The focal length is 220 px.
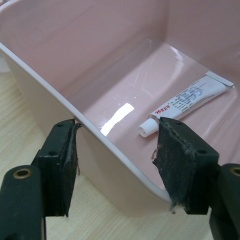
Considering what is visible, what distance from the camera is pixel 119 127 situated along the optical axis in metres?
0.230

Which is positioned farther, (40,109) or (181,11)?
(181,11)

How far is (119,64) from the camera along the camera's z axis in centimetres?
27.1

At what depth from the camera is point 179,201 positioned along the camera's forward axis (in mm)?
79

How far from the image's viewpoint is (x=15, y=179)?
62mm

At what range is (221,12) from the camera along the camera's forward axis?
232mm

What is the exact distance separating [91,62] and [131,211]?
157 mm

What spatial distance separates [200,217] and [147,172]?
0.199ft

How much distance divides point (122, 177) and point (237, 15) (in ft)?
0.685

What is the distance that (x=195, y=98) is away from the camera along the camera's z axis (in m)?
0.241

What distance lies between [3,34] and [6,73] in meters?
0.141

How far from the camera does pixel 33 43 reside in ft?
0.523

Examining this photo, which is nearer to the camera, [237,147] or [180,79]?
[237,147]

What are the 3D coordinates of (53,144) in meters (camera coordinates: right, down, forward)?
(-0.023, 0.009, 0.074)

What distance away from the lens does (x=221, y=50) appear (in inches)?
10.12

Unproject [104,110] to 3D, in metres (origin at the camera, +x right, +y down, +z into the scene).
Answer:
(-0.018, -0.010, 0.237)

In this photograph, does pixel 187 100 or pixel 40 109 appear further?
pixel 187 100

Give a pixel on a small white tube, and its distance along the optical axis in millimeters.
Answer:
(187, 101), 238 millimeters
